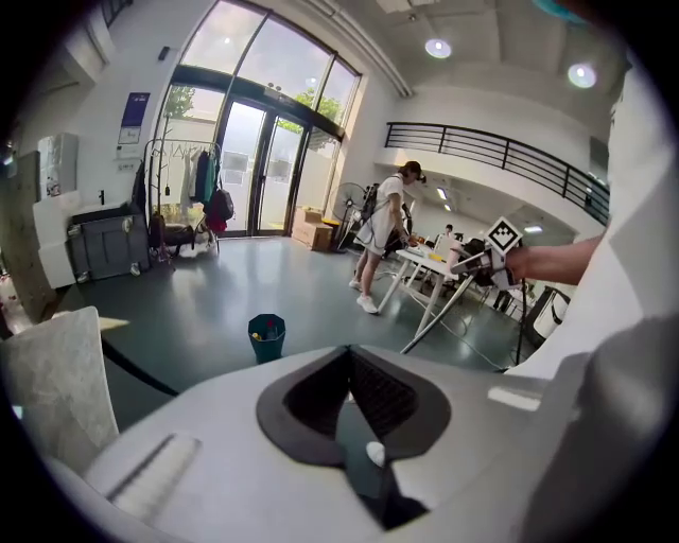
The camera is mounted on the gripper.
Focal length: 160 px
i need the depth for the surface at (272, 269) Around 198.3 cm
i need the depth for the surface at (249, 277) Around 169.5 cm
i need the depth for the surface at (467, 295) Around 307.8 cm
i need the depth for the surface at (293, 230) Around 327.6 cm
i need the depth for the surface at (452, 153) Around 272.7 cm
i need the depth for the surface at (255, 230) Around 277.6 cm
